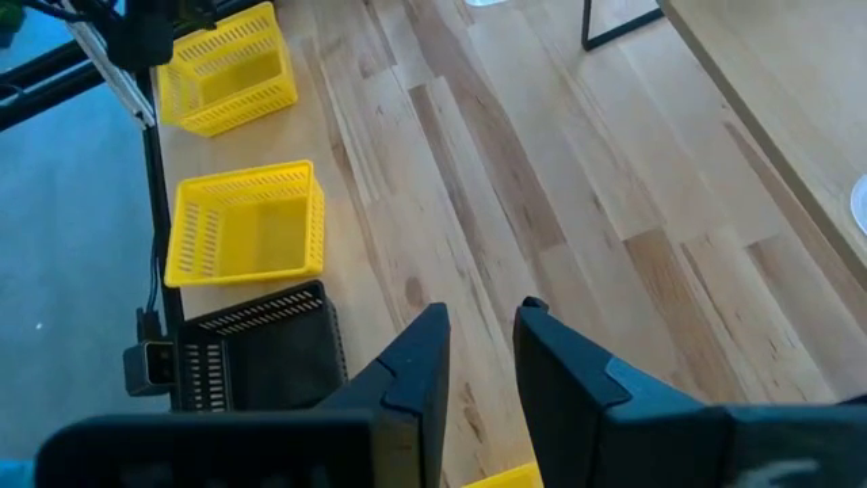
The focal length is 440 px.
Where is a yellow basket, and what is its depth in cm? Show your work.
Pixel: (226, 82)
Edge pixels: (159, 101), (287, 49)
Span in the image = sqrt((287 - 159)^2 + (101 - 49)^2) = 138 px
Actual span: about 16.0 cm
Distance from the camera = focal length * actual span / span in the image = 440 * 16.0 / 138 = 51.0 cm
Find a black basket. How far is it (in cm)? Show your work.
Pixel: (260, 350)
Edge pixels: (178, 369), (339, 338)
Span in the image = sqrt((339 - 178)^2 + (369 - 338)^2) = 164 px
Actual span: about 15.4 cm
Distance from the camera = focal length * actual span / span in the image = 440 * 15.4 / 164 = 41.3 cm
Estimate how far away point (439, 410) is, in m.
0.079
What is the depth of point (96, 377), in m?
1.438
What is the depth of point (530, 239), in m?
0.420
